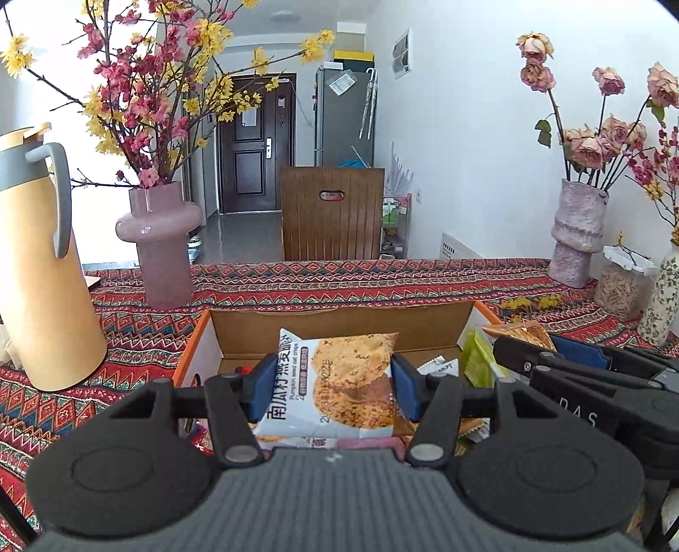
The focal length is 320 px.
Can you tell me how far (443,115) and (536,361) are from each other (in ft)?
5.496

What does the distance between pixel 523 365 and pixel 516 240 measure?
1036 mm

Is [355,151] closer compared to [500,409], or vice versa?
[500,409]

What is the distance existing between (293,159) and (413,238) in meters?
3.075

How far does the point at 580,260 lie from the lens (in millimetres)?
558

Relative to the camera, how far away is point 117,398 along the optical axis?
0.912 feet

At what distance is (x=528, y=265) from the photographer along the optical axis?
2.282 feet

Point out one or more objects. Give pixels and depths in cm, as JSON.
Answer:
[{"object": "glossy plastic snack packet", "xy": [340, 383], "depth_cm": 13.3}]

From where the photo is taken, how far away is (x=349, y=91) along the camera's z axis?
261.0 centimetres

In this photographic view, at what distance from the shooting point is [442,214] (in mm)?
1589

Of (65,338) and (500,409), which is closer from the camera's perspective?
(500,409)

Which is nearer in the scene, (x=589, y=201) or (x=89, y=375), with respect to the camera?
(x=89, y=375)

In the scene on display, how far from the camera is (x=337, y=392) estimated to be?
0.427ft

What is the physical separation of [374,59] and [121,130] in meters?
3.067

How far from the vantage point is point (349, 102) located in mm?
2655

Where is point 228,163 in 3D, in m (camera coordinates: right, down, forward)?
(-1.609, -1.787, 4.331)

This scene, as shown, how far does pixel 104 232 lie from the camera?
2.167 m

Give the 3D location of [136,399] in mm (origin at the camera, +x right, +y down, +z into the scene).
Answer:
(-59, 34, 76)
